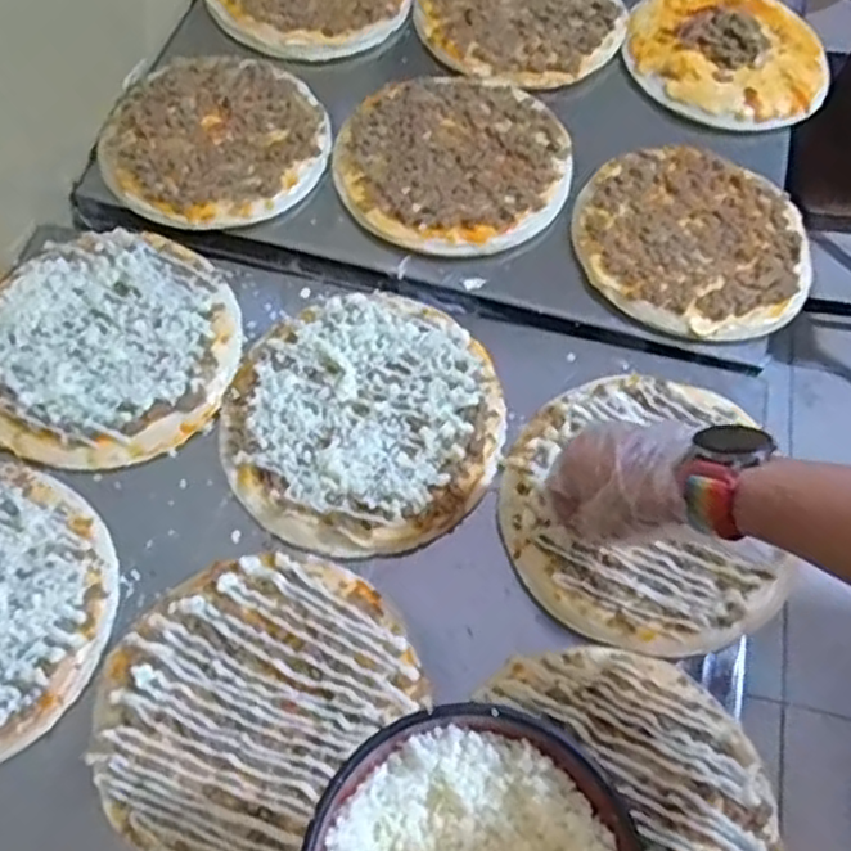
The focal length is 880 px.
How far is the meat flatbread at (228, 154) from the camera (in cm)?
77.5
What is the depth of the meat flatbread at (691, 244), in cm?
74.4
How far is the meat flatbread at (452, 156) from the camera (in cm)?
78.4
